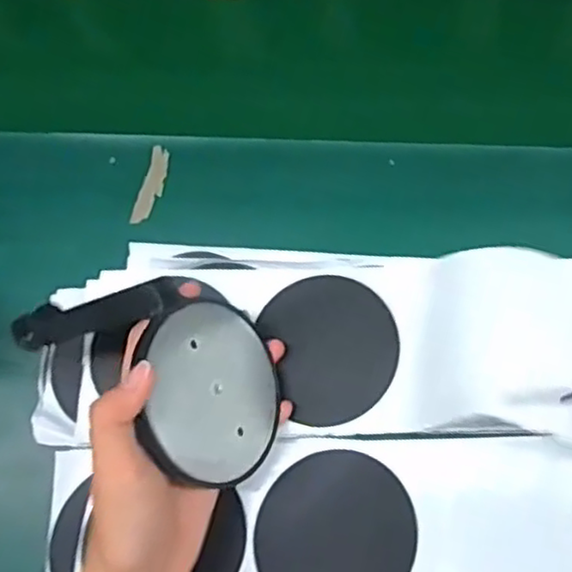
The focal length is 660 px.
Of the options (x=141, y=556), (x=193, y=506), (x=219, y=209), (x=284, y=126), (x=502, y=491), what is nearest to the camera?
(x=141, y=556)

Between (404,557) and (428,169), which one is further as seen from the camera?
(428,169)

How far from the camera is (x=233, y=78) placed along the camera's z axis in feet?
2.261

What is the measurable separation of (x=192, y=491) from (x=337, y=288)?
6.01 inches

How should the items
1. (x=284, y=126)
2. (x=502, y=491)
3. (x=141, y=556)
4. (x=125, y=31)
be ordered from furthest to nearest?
(x=284, y=126) > (x=125, y=31) > (x=502, y=491) > (x=141, y=556)

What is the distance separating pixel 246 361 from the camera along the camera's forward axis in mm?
395

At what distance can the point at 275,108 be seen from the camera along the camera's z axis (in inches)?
28.31

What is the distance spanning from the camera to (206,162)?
20.31 inches

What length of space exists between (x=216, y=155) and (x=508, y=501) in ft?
1.058

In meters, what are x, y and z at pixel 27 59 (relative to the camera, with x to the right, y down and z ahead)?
(-0.236, -0.215, 0.660)

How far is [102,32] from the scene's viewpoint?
0.638 m

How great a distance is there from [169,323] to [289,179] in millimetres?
210

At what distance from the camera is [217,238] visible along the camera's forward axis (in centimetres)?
52.8

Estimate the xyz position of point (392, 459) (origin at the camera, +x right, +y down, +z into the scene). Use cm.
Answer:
(6.9, 11.0, 42.3)

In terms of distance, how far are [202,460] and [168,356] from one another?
5.6 centimetres

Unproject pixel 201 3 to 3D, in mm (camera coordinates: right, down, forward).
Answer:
(-76, -265, 620)

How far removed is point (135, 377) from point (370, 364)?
6.05 inches

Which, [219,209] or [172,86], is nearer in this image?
[219,209]

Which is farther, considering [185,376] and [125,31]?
[125,31]

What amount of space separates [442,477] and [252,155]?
27.6cm

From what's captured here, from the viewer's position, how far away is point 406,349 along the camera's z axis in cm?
41.5

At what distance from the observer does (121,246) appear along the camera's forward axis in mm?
498

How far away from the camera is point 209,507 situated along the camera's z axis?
37.3 cm
